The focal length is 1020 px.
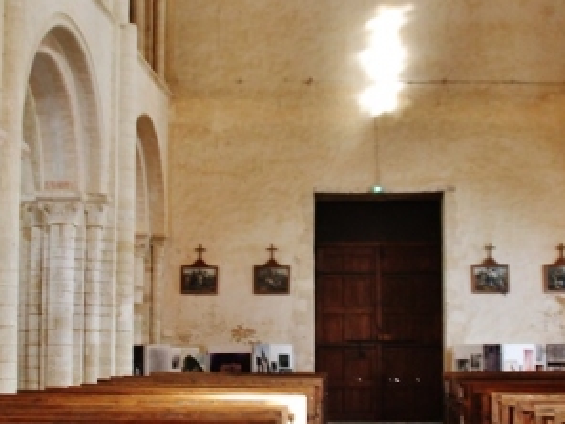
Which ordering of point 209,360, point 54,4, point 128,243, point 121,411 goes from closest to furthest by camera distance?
point 121,411
point 54,4
point 128,243
point 209,360

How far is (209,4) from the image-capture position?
60.7 feet

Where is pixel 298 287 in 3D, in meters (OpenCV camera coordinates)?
(0.28, 1.30, 17.49)

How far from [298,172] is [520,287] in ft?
14.2

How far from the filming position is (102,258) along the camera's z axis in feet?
43.0

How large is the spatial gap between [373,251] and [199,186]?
3.50m

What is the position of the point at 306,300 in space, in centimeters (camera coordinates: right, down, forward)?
(41, 153, 1747)

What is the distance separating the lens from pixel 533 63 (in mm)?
18104

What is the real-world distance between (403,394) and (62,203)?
26.6 feet

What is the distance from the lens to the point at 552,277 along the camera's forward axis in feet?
56.7

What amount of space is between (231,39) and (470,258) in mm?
5750

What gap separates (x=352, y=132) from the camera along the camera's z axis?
59.0ft

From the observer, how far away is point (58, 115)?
42.5 feet

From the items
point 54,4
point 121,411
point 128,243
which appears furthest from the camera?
point 128,243

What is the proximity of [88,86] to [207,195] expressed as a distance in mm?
5248

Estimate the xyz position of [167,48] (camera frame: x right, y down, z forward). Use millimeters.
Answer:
(-2058, -2906, 18445)

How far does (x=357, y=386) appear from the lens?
18.4 m

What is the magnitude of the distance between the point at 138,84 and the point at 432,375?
7.47 m

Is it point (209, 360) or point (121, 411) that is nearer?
point (121, 411)

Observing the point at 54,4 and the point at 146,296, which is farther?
the point at 146,296

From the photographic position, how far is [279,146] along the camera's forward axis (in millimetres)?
17967

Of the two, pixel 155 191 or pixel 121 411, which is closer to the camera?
pixel 121 411

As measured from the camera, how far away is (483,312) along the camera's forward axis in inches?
682
